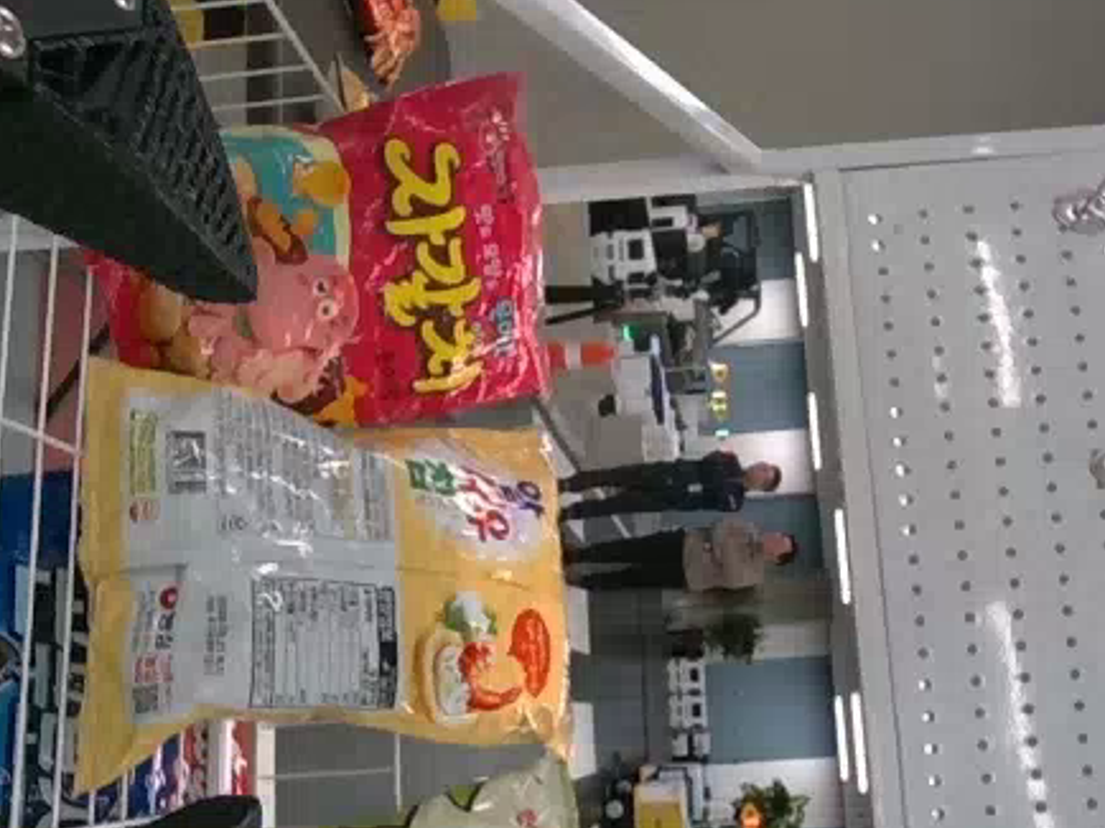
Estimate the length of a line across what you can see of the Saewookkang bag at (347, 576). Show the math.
Actual span: about 22.1 cm
Edge pixels: (85, 574), (561, 579)
Span in the image = sqrt((561 - 85)^2 + (579 - 574)^2) = 476 px
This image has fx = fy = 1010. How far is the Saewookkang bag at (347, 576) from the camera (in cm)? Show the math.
Depth = focal length * actual span / span in the image = 1010 * 22.1 / 476 = 46.9 cm
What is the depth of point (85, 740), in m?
0.390
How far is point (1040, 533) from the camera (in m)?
0.517
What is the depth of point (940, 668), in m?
0.511
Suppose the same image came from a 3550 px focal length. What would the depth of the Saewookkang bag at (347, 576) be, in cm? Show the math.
Depth = focal length * actual span / span in the image = 3550 * 22.1 / 476 = 164.8 cm
